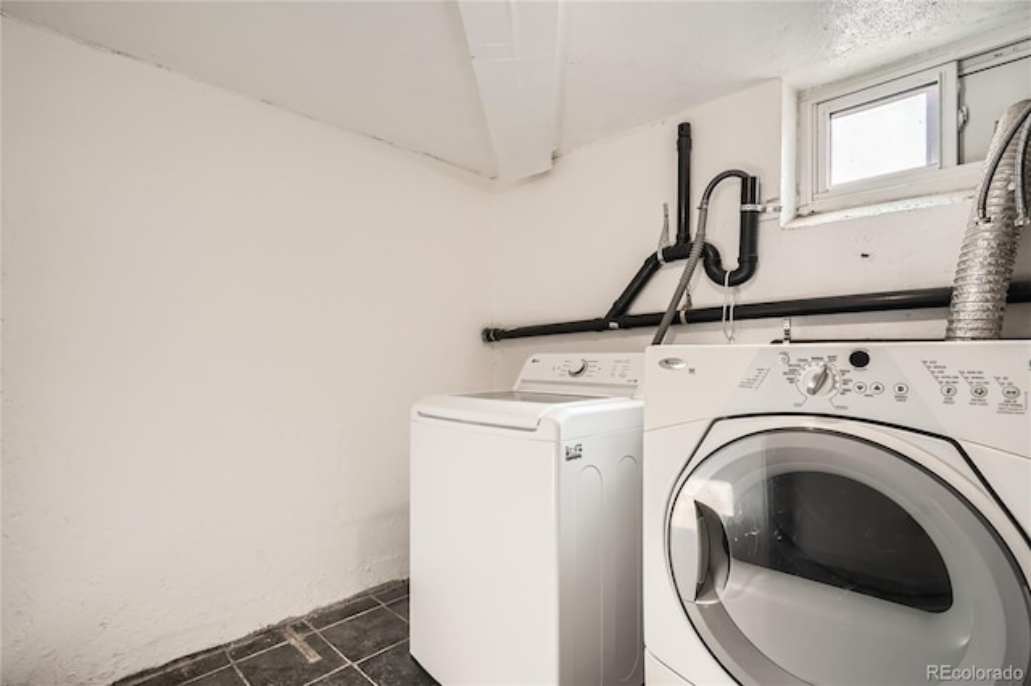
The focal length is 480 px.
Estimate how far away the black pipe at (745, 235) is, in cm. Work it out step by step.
Edges: (731, 169), (729, 286)
True size ≈ 38.6 cm
Size in the image = √((731 − 729)² + (286 − 169)²) = 117 px
Distance from the camera = focal length × true size / size in the image = 480 × 38.6 / 117 = 158.4 cm
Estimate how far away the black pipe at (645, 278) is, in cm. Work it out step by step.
Edges: (605, 318), (688, 241)
True size ≈ 42.9 cm
Size in the image = √((688 − 605)² + (318 − 241)²) = 113 px
Distance from the camera = focal length × true size / size in the image = 480 × 42.9 / 113 = 182.2 cm
